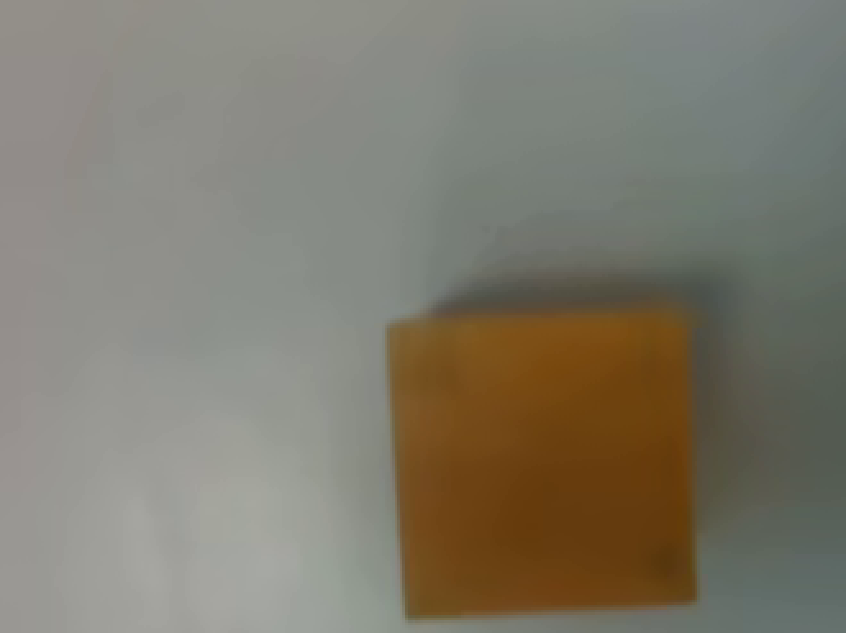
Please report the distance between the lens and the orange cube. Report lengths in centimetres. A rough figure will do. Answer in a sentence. The camera is 20 centimeters from the orange cube.
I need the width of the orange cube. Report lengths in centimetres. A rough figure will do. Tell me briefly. Close to 4 centimeters.
